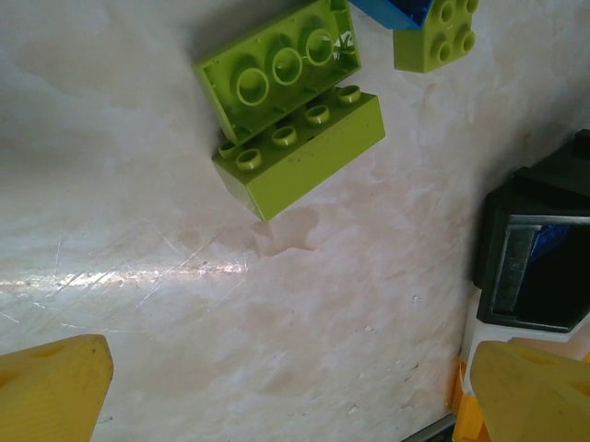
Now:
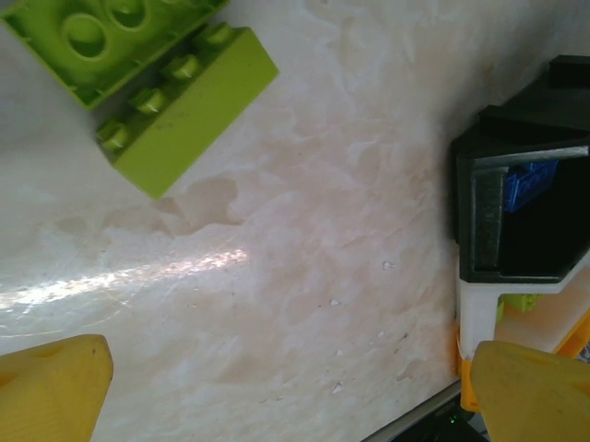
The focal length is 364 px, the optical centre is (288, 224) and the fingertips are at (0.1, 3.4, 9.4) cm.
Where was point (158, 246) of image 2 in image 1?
[247, 263]
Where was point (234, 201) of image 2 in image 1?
[313, 229]
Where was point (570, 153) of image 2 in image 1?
[585, 221]
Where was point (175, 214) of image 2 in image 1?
[267, 236]
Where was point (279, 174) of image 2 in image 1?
[353, 210]
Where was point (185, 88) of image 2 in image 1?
[318, 133]
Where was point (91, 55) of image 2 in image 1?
[250, 100]
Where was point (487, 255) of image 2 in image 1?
[506, 300]
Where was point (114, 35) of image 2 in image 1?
[271, 86]
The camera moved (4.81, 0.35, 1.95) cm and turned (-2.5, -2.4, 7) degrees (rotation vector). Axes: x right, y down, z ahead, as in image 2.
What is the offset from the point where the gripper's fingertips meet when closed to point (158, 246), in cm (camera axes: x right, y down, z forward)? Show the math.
Match in image 1: (247, 263)
Lens distortion: small
Corrected for the turn = (247, 263) rotated by (2.5, 2.4, -7) degrees = (267, 251)
Shift in x = 267 − 158 = 109 px
Pixels from centre = 267 − 288 = -21 px
Depth = (focal length × move right − pixels from centre × move ahead) / shift = (364 × 4.81 − (-21) × 1.95) / 109 = (1750.84 − (-40.95)) / 109 = 1791.79 / 109 = 16.4 cm
Right of the camera = (x − centre x) × depth / focal length = (158 − 288) × 16.4 / 364 = -5.9 cm
Down from the camera = (y − centre y) × depth / focal length = (246 − 224) × 16.4 / 364 = 1.0 cm
Offset = (right, down, depth) − fingertips = (-5.9, 1.0, 16.4) − (0.1, 3.4, 9.4) = (-6.0, -2.4, 7.0) cm
Would closing now pinch that exact spot? no
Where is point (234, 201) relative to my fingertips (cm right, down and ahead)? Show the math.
Match in image 1: (313, 229)
Lens distortion: small
Corrected for the turn = (313, 229) rotated by (2.5, 2.4, -7) degrees = (328, 209)
Shift in x = 328 − 234 = 94 px
Pixels from centre = 328 − 288 = 40 px
Depth = (focal length × move right − pixels from centre × move ahead) / shift = (364 × 4.81 − 40 × 1.95) / 94 = (1750.84 − 78) / 94 = 1672.84 / 94 = 17.8 cm
Right of the camera = (x − centre x) × depth / focal length = (234 − 288) × 17.8 / 364 = -2.6 cm
Down from the camera = (y − centre y) × depth / focal length = (201 − 224) × 17.8 / 364 = -1.1 cm
Offset = (right, down, depth) − fingertips = (-2.6, -1.1, 17.8) − (0.1, 3.4, 9.4) = (-2.7, -4.5, 8.4) cm
Would closing now pinch that exact spot? no
